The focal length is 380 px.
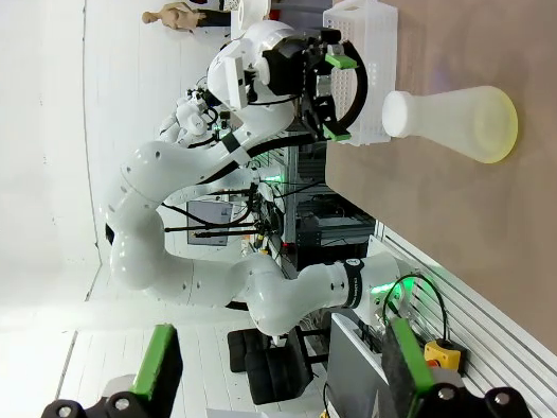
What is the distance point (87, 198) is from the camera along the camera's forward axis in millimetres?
4354

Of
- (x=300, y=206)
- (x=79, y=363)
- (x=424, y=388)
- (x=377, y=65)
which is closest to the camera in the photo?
(x=424, y=388)

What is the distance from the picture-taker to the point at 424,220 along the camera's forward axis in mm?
635

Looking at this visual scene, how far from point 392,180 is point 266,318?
387 millimetres

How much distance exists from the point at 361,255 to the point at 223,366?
1.835m

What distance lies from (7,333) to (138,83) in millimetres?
3136

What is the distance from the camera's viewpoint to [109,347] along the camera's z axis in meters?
3.349

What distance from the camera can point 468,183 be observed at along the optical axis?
521mm

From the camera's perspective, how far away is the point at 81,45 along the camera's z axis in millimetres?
3655

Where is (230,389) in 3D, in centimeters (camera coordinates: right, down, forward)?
(-42.3, 160.7, 314.9)

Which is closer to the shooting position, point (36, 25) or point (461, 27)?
point (461, 27)

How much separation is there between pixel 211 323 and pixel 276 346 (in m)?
1.438

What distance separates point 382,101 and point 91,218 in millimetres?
4558

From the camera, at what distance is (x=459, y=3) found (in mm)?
482

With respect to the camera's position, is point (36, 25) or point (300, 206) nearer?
point (300, 206)

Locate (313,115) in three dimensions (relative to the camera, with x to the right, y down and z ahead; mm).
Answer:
(47, -124, 497)

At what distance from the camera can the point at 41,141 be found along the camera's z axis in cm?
387.1

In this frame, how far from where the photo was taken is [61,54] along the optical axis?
3.611m

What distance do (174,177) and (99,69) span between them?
404.7 centimetres

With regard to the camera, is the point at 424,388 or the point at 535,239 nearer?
the point at 424,388

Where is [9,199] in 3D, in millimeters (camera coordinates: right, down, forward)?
(-3309, -152, 3916)

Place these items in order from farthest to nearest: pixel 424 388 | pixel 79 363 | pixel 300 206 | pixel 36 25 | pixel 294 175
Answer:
pixel 36 25 > pixel 79 363 > pixel 300 206 > pixel 294 175 > pixel 424 388

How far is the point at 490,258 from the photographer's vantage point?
1.565ft
